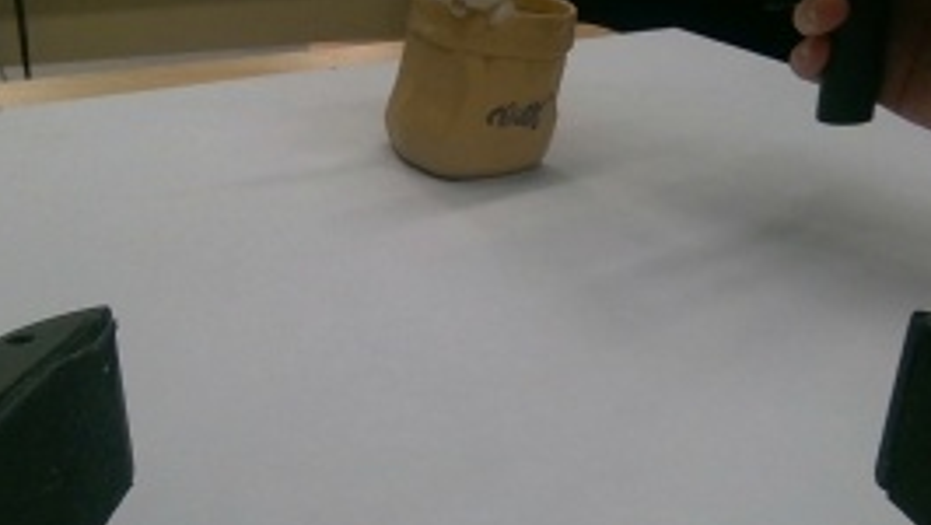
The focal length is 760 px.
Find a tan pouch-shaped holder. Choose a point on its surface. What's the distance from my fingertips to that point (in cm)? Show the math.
Where the fingertips would meet: at (490, 338), depth ≈ 11.2 cm
Tan pouch-shaped holder: at (470, 106), depth ≈ 34.1 cm
Forward = object depth - fingertip depth = 34.1 - 11.2 = 22.9 cm
Right of the fingertips ≈ 1.1 cm
Down from the fingertips ≈ -10.0 cm
Distance = sqrt(forward^2 + right^2 + down^2) = sqrt(22.9^2 + 1.1^2 + (-10.0)^2) = 25.0 cm
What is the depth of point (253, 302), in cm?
26.0
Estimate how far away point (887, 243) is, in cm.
36.8
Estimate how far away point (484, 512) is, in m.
0.196
